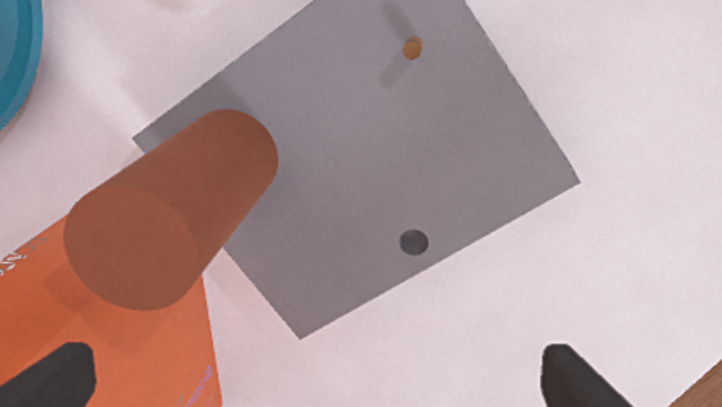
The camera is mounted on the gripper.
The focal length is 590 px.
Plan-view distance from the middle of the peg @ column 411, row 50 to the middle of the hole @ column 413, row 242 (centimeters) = 7.0
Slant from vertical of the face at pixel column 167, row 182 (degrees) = 0
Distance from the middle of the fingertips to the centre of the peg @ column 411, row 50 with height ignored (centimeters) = 4.6
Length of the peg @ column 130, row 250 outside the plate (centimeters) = 6.9
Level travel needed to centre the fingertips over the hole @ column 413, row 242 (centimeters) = 2.8
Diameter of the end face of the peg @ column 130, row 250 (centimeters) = 3.4
